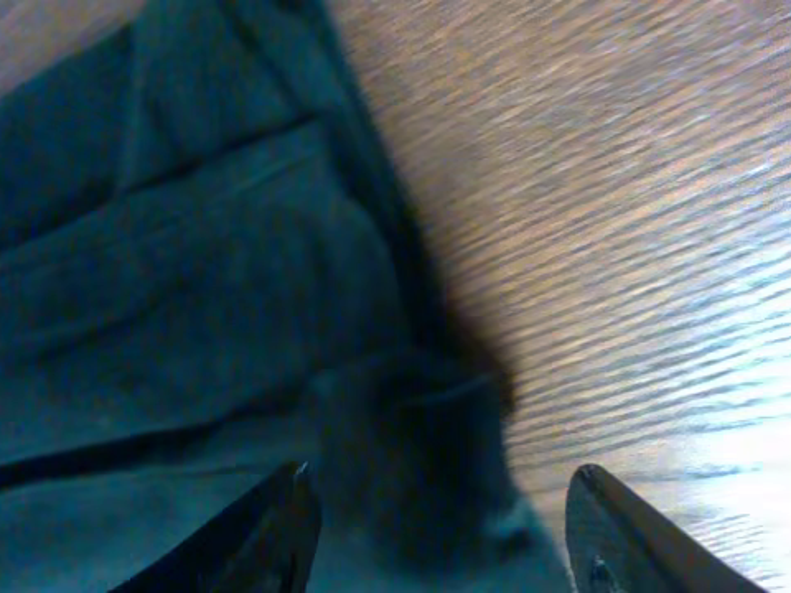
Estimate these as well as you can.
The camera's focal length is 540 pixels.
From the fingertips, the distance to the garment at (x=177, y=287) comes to 8.0cm.
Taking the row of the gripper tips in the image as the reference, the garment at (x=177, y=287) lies above it.
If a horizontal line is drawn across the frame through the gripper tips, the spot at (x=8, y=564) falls below it.
